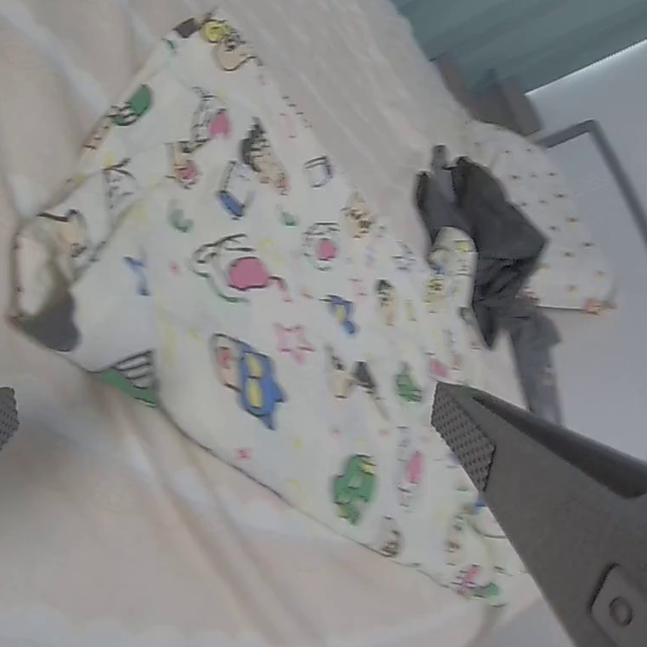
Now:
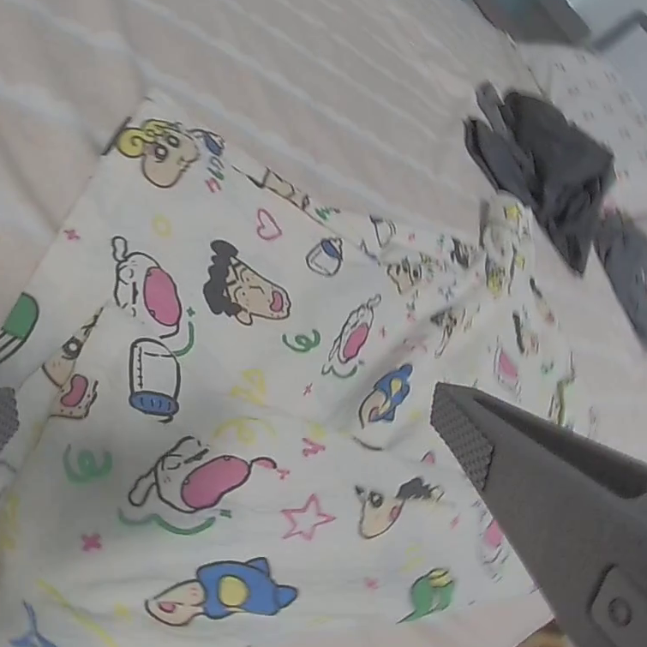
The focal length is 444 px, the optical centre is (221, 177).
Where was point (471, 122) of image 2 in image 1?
[422, 176]
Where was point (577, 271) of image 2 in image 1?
[487, 342]
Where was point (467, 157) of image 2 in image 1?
[411, 208]
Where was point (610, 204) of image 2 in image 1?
[529, 289]
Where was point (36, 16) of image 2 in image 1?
out of view
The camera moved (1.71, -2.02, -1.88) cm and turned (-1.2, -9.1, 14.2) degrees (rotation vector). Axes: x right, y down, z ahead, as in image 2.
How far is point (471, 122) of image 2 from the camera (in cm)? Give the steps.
Match in image 1: (422, 176)
Lens distortion: too large to triangulate
Depth ~ 55.2 cm
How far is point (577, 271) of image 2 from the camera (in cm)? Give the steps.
Match in image 1: (487, 342)
Lens distortion: too large to triangulate
Depth ~ 56.4 cm
